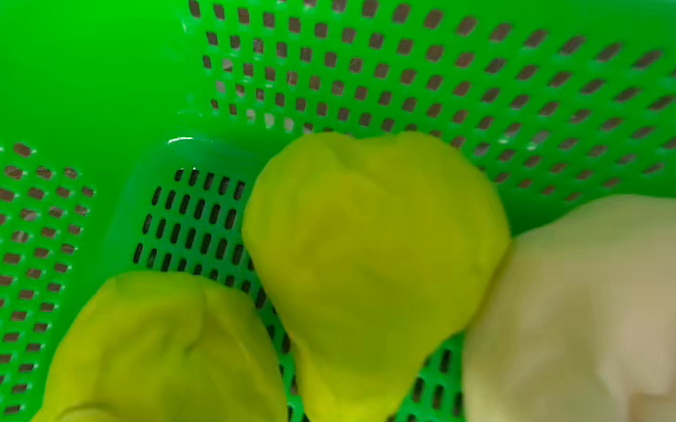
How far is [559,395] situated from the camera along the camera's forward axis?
0.120m

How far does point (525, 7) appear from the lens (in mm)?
111

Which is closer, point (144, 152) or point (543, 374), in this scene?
point (543, 374)

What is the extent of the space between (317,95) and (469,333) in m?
0.075

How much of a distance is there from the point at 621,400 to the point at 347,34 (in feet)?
0.325

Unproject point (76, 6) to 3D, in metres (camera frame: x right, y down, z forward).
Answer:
(-0.071, -0.053, 0.114)

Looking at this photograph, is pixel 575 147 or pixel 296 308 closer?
pixel 296 308

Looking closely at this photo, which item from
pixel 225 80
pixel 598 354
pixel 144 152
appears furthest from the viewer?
pixel 144 152

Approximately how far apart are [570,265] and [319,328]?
0.059m

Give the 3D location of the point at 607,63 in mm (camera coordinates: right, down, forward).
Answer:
(57, -31, 122)

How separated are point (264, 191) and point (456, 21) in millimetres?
59

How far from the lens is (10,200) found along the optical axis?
0.127 meters

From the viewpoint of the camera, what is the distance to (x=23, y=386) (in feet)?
0.499

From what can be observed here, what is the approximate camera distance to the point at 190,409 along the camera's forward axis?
0.119m

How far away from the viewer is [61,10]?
112 millimetres

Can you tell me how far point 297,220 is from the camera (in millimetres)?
121

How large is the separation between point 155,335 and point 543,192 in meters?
0.125

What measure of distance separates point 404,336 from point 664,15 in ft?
0.273

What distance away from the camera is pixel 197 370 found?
12.2 cm

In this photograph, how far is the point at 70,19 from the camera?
0.116 metres

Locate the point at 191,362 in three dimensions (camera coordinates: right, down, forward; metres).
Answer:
(-0.040, 0.038, 0.122)

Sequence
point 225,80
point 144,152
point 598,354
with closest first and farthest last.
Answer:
1. point 598,354
2. point 225,80
3. point 144,152
